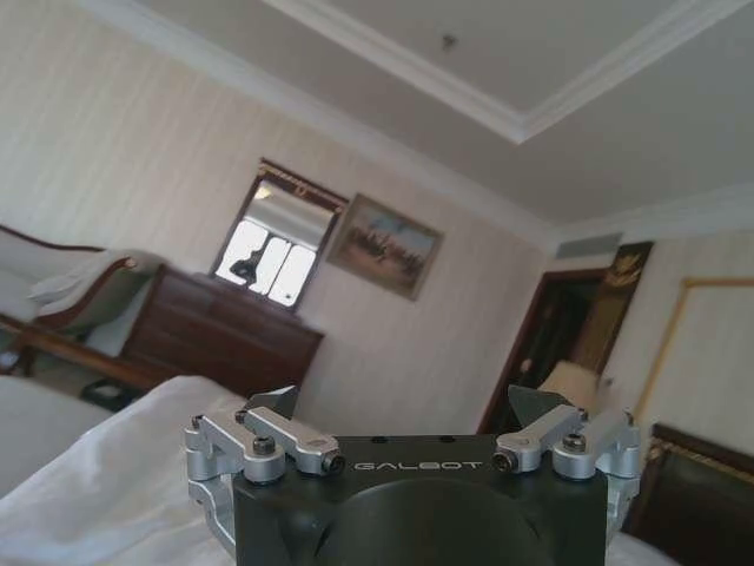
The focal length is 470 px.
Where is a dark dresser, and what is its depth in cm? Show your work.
Position in the image: (200, 324)
Edges: (143, 305), (302, 378)
Apparent size = sqrt((302 - 143)**2 + (378 - 305)**2) = 175 px
Physical size ~ 111.9 cm
Depth = focal length * physical size / apparent size = 470 * 111.9 / 175 = 300.5 cm
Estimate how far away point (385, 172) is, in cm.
378.3
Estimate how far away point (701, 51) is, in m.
1.801
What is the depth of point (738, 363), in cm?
206.3
